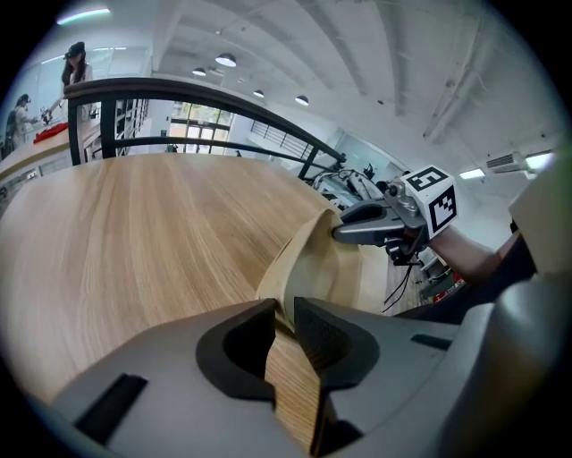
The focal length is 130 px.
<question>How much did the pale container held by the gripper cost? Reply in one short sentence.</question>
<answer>I can't tell from the photo how much it cost.</answer>
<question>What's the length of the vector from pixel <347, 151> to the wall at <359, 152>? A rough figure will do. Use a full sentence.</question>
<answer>From pixel <347, 151> to the wall at <359, 152> it is 2 ft.</answer>
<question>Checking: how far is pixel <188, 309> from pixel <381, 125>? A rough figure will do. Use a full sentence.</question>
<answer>As the crow flies, pixel <188, 309> to pixel <381, 125> is 20 ft.</answer>
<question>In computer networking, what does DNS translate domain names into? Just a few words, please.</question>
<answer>IP addresses</answer>
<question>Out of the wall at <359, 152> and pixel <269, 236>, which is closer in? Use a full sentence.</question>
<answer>Between the wall at <359, 152> and pixel <269, 236>, the one more in the foreground is pixel <269, 236>.</answer>
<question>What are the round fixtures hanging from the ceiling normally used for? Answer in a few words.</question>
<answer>Lighting the room</answer>
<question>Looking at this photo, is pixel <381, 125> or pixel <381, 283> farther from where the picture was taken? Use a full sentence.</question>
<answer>Measured from the camera, the farther of pixel <381, 125> and pixel <381, 283> is pixel <381, 125>.</answer>
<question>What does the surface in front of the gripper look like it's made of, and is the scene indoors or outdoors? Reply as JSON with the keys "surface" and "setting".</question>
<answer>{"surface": "wood", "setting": "indoors"}</answer>
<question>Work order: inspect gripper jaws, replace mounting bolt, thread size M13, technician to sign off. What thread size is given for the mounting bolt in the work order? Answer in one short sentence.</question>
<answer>The mounting bolt's thread size is M13.</answer>
